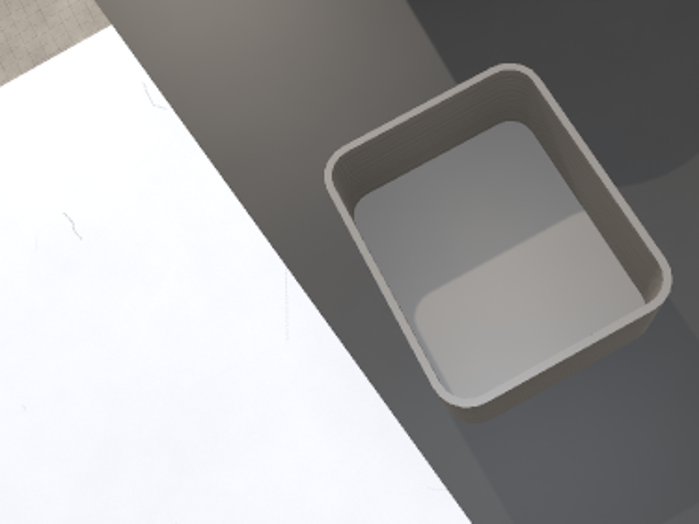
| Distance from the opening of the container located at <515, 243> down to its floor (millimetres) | 32 |
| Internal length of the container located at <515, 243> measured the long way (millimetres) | 86 |
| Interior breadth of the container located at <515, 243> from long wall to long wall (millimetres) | 69 |
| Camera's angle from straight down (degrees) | 23 |
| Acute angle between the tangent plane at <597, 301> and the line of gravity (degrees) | 90 |
